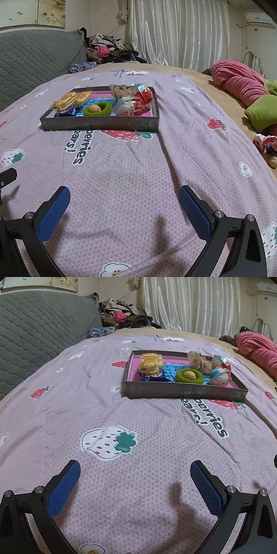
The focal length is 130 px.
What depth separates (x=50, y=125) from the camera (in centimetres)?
27.7

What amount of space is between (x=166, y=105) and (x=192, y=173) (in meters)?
0.26

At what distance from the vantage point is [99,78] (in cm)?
64.1

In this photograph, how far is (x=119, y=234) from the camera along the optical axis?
0.11 metres

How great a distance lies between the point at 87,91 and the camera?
45.0 cm

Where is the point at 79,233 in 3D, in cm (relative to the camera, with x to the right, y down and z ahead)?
(-6.0, 9.8, 10.0)

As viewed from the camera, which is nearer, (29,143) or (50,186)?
(50,186)

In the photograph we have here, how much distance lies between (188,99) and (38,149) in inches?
18.53

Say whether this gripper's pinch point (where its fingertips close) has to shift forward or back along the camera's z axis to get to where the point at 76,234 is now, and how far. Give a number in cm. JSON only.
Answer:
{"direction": "back", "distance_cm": 2.7}

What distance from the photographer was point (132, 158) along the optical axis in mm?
203

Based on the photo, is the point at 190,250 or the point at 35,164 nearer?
the point at 190,250

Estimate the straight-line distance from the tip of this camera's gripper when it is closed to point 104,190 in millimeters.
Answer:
44

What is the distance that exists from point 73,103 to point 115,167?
0.28 m

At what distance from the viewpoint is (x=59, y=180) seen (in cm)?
15.9

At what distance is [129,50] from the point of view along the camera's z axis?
6.246 feet

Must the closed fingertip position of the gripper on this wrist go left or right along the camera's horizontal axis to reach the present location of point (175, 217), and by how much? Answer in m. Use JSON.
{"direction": "right", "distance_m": 0.058}

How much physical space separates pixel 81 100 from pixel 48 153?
21.0cm

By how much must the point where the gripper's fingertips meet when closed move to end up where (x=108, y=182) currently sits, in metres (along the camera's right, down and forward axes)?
(-0.027, 0.011, 0.036)

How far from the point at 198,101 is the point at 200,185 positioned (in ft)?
1.20

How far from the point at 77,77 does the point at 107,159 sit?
29.48 inches

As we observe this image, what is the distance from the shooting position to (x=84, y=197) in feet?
0.46

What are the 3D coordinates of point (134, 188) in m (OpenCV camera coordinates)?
(-0.004, 0.063, 0.157)

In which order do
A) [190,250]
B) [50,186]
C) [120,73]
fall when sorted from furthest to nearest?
[120,73]
[50,186]
[190,250]

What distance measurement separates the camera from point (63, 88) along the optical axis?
52.8 centimetres

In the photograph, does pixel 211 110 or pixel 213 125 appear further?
pixel 211 110

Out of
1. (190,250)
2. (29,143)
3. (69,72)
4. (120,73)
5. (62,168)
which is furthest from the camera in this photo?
(69,72)

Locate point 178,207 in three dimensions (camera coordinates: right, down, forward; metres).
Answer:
(0.051, 0.083, 0.140)
